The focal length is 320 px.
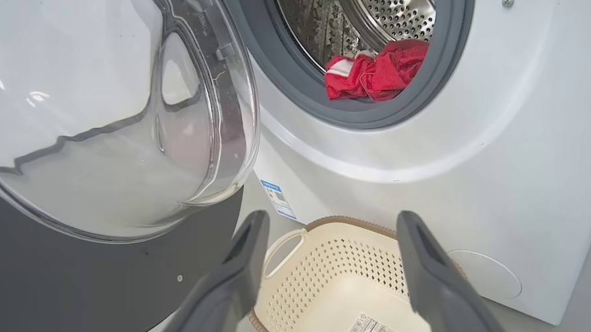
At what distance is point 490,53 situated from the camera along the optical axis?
0.270 metres

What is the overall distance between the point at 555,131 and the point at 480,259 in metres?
0.230

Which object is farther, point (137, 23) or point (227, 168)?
point (227, 168)

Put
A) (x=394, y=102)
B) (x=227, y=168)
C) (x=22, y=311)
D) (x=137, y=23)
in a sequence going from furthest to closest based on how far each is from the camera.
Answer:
(x=394, y=102), (x=227, y=168), (x=137, y=23), (x=22, y=311)

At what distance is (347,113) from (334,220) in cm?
19.8

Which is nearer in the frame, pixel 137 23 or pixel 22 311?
pixel 22 311

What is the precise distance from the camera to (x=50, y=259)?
22.8 cm

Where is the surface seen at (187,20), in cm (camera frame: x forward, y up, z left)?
(30.1, 13.3, 9.7)

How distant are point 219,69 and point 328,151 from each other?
0.808 ft

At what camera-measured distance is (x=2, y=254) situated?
202 mm

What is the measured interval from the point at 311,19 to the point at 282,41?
0.084 m

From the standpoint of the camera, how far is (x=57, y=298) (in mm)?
231

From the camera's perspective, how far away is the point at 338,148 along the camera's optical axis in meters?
0.506

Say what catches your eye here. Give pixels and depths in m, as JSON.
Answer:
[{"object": "basket", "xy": [323, 273], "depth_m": 0.592}]

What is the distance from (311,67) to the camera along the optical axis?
0.528 m

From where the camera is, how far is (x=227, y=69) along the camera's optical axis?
0.340m

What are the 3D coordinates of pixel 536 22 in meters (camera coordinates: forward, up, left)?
(0.230, 0.112, -0.186)

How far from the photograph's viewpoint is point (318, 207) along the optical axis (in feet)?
2.113
